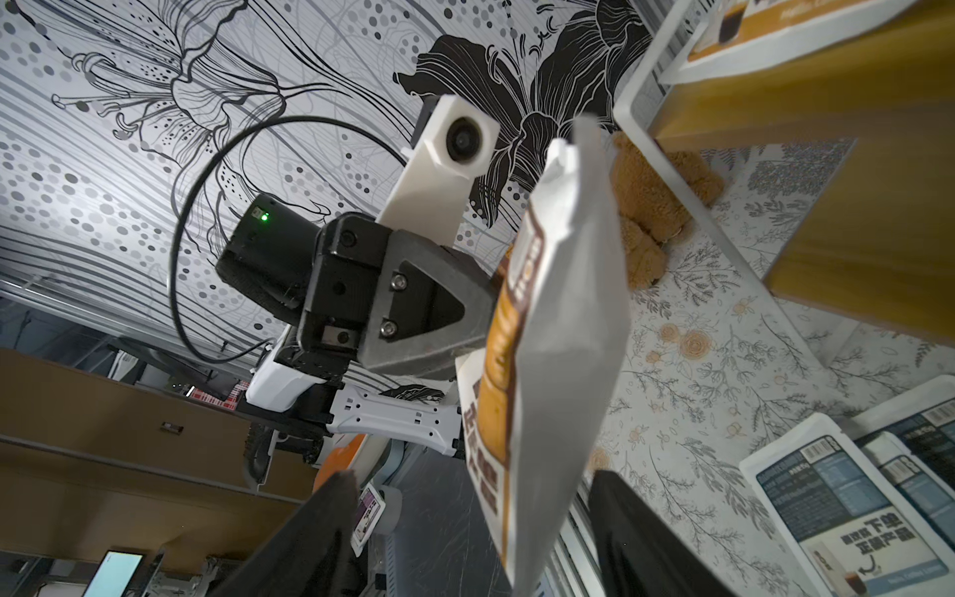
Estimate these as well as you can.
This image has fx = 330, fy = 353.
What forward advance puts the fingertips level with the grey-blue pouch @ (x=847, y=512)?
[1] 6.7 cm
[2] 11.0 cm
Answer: [2] 11.0 cm
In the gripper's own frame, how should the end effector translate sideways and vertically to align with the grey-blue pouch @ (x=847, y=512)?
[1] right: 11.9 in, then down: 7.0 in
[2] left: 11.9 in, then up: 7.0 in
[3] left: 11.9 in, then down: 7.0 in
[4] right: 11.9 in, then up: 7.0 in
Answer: [1] right: 11.9 in, then down: 7.0 in
